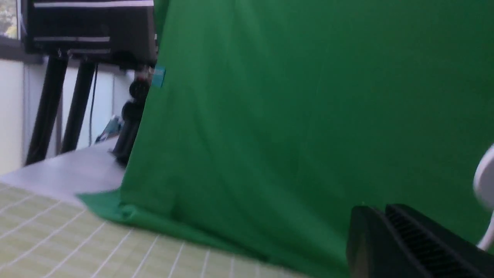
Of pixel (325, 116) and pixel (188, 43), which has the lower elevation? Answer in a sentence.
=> Pixel (325, 116) is lower.
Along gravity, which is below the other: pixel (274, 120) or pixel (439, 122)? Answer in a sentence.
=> Pixel (274, 120) is lower.
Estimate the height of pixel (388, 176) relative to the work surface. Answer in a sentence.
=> Its height is 23.2 cm.
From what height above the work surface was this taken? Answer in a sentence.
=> The camera is at 29.1 cm.
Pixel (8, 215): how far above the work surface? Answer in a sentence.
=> Its height is 0.0 cm.
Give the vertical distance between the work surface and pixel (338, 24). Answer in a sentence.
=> Its height is 45.5 cm.
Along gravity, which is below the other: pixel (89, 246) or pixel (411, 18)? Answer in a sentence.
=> It's pixel (89, 246).
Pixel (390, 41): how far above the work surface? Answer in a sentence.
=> It's 44.8 cm up.
